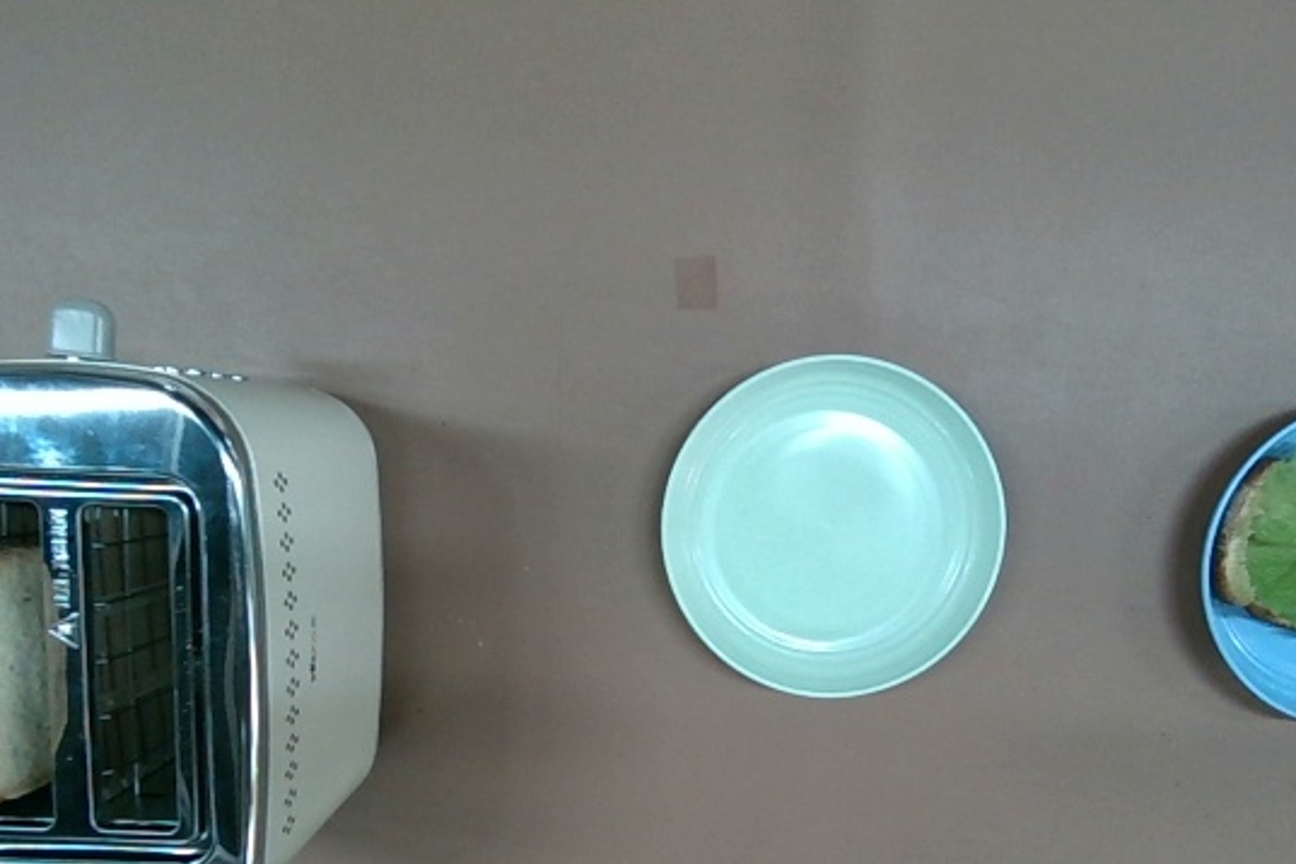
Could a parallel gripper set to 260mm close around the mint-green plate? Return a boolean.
True
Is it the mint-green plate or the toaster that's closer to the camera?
toaster
